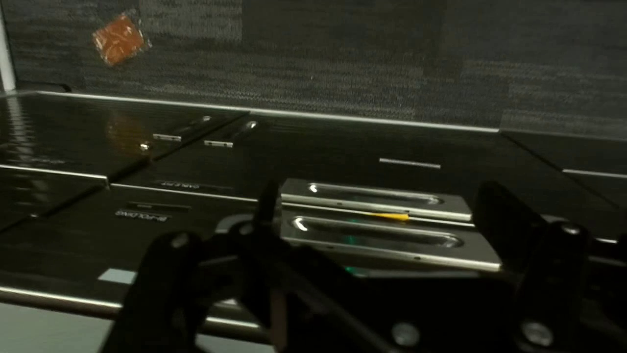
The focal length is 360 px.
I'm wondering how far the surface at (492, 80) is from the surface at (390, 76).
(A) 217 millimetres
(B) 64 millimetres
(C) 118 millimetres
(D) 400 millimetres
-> (A)
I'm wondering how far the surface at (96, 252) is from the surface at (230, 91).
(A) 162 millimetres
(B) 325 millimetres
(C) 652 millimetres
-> (C)
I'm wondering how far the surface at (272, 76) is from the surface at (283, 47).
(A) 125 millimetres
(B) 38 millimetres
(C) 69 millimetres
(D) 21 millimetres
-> (C)
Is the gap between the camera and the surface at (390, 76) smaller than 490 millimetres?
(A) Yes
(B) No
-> (B)
